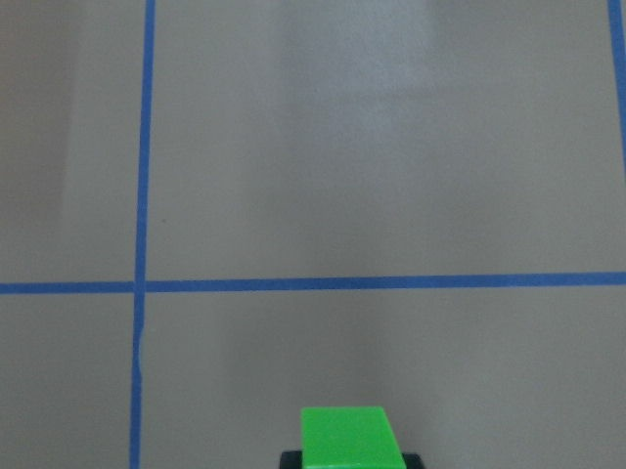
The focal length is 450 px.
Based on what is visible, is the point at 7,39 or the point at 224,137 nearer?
the point at 224,137

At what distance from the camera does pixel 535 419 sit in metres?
0.337

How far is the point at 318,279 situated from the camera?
1.215 feet

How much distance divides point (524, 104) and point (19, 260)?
0.457m

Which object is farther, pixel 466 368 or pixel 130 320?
pixel 130 320

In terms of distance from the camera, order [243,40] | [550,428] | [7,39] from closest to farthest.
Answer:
[550,428]
[243,40]
[7,39]

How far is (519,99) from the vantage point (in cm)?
36.5

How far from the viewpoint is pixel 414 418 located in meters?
0.348

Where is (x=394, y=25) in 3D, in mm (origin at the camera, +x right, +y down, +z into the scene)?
(69, -177, 386)

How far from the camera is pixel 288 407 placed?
1.188 ft

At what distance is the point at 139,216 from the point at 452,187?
0.879 ft

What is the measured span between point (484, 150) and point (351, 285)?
0.152m

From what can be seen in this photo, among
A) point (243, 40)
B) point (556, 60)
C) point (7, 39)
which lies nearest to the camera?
point (556, 60)

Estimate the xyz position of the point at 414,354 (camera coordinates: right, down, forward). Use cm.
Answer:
(7.8, 9.5, 35.4)

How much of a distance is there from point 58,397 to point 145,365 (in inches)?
3.29

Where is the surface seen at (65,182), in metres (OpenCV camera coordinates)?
(-0.227, -0.046, 0.411)

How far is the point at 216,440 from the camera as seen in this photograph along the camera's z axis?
0.367 meters

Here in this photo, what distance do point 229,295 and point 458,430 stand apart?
0.208 metres

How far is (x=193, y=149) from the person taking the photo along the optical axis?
398mm

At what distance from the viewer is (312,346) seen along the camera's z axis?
1.197ft

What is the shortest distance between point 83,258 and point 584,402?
0.422 m

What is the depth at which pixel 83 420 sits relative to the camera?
1.257 feet

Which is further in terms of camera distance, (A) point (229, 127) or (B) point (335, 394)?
(A) point (229, 127)
